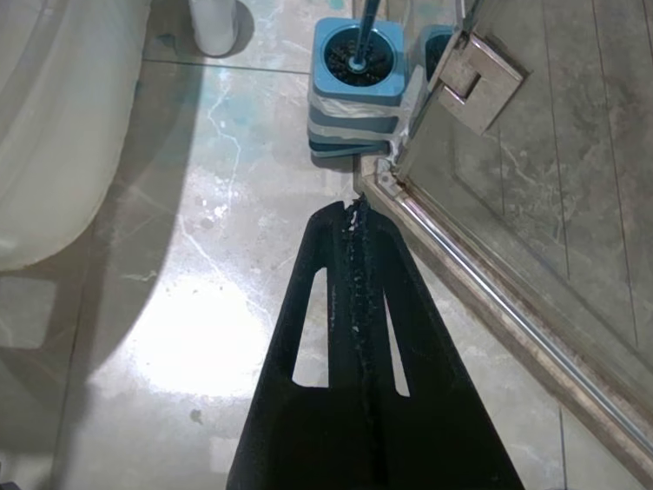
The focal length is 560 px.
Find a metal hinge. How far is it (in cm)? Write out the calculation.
Position in the image: (476, 78)
Endpoints: (442, 58), (504, 105)
Apparent span = √((504 - 442)² + (105 - 58)²) = 78 px
Real span ≈ 6.6 cm
Depth = focal length × real span / apparent span = 560 × 6.6 / 78 = 47.4 cm
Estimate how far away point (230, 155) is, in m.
0.765
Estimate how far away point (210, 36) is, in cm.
76.2
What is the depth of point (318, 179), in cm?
76.5
